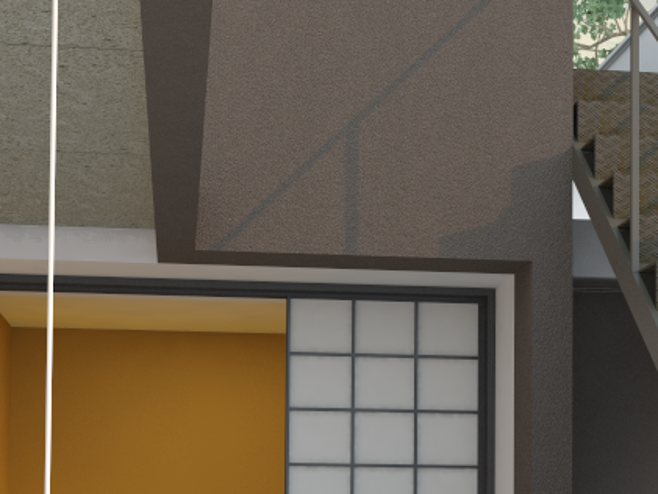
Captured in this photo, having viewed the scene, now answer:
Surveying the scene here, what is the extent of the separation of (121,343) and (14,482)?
3.73ft

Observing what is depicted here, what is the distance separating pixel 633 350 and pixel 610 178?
3.53 feet

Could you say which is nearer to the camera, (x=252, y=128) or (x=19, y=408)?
(x=252, y=128)

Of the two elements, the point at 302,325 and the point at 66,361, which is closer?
the point at 302,325

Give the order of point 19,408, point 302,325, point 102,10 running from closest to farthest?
point 102,10 < point 302,325 < point 19,408

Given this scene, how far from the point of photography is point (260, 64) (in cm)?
592

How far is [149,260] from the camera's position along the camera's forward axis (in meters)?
6.02

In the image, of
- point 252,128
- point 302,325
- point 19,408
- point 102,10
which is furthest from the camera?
point 19,408

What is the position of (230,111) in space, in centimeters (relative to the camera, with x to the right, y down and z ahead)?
(-41, -55, 587)

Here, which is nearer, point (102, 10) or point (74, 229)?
point (102, 10)

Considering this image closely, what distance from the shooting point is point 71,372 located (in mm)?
9011

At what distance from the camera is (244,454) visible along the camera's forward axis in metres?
9.03

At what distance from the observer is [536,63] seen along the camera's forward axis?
606cm

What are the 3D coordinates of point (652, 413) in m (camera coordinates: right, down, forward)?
(1.48, 0.75, 6.25)

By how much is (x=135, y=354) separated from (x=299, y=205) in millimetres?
3567

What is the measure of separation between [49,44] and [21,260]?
2325 mm

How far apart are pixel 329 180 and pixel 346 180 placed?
0.24 feet

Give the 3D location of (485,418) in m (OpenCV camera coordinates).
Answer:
(0.74, 0.80, 6.47)

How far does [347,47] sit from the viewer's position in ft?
19.6

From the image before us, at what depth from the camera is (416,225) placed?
5.86 metres

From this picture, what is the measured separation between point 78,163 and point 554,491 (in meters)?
2.35

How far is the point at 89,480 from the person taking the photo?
889 centimetres

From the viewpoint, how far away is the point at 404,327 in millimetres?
6569
